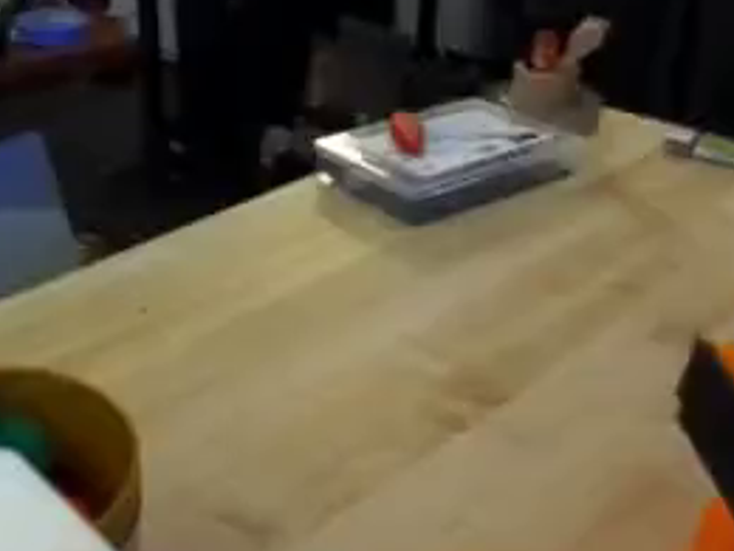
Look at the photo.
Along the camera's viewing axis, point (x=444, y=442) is 0.596 m out.
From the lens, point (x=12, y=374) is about 0.456 m away.
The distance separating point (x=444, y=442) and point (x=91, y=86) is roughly 3.247 m.
